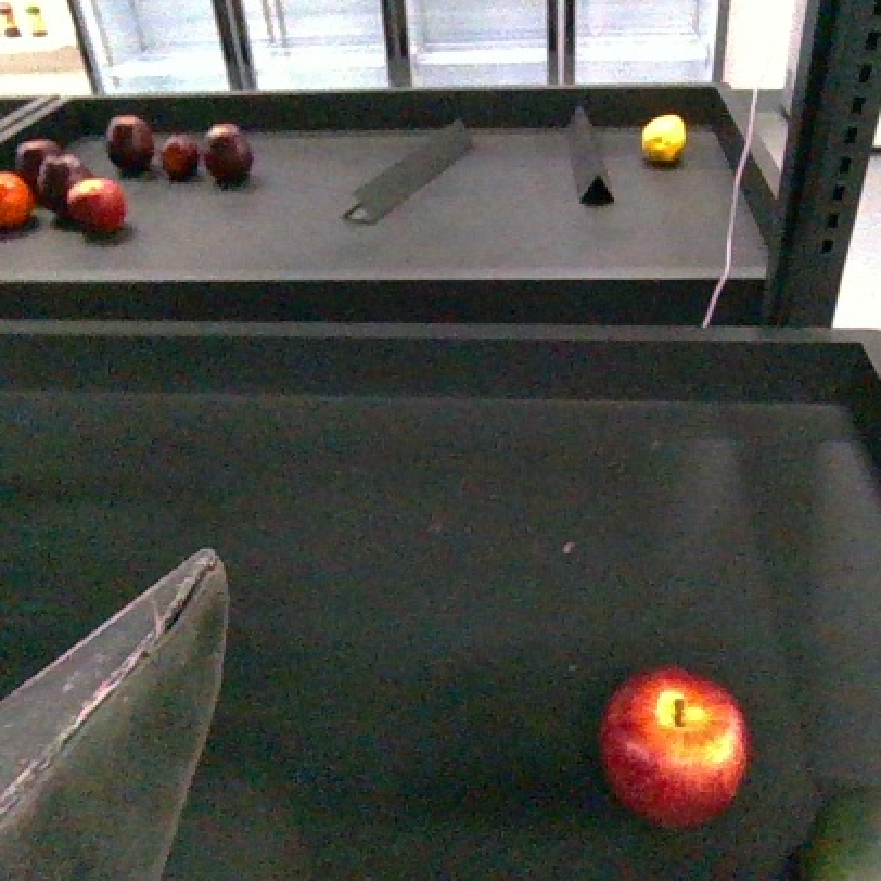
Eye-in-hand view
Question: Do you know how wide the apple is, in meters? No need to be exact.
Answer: Maybe 0.08 metres.

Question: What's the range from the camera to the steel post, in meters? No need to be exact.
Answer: It's roughly 0.69 metres from the lens.

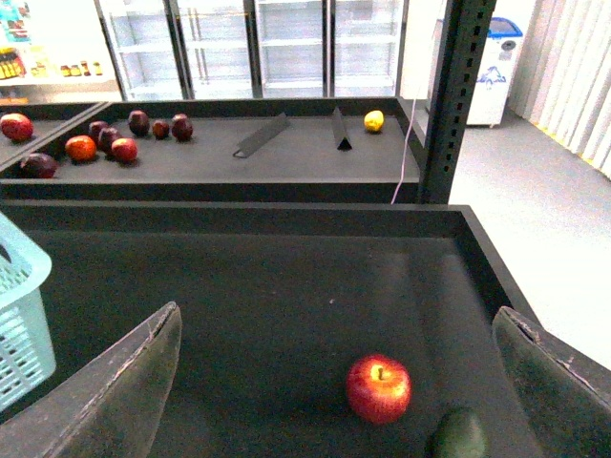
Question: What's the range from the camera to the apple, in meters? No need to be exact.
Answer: It's roughly 0.46 metres from the lens.

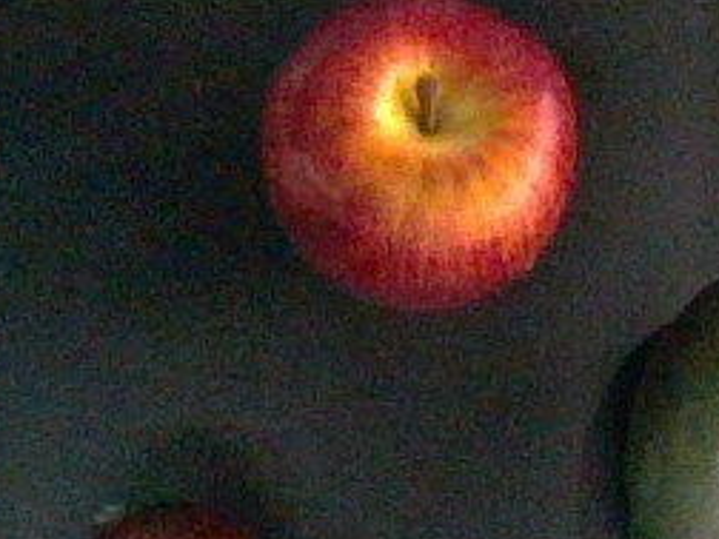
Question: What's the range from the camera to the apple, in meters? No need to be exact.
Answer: It's roughly 0.28 metres from the lens.

